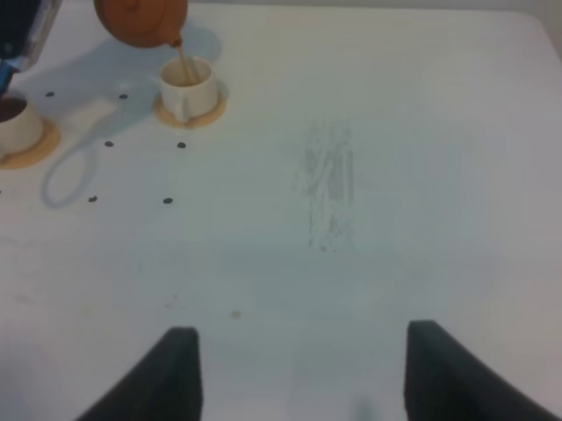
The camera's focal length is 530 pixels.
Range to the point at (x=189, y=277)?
Roughly 41.5 centimetres.
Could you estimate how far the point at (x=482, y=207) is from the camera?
That's 46.2 centimetres.
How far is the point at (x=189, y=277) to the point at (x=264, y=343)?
~8.2 centimetres
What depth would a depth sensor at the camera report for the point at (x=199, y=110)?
Maybe 52.7 centimetres.
